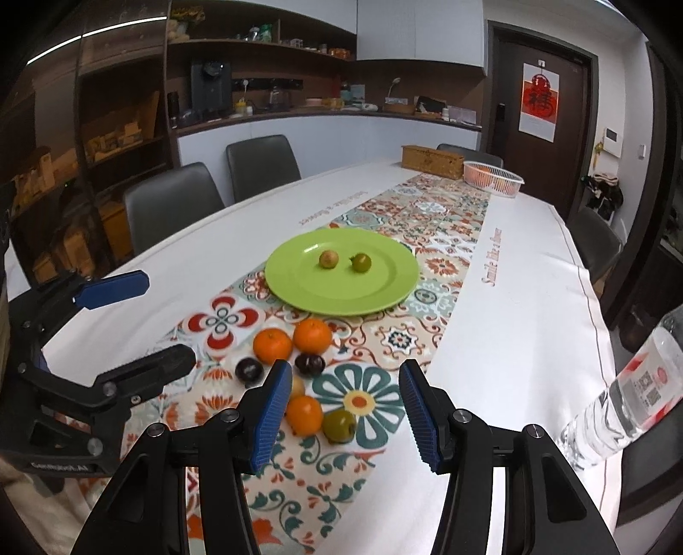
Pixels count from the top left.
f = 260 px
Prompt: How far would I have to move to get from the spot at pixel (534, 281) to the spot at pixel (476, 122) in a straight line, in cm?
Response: Approximately 188.4 centimeters.

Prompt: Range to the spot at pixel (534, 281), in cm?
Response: Approximately 38.6 centimeters.

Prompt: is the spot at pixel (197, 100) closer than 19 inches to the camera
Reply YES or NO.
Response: NO.

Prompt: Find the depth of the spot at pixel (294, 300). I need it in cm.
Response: Approximately 30.9 centimeters.

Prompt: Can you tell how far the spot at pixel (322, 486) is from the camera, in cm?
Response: Approximately 16.5 centimeters.

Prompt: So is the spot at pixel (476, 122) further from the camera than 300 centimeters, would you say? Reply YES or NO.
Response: NO.

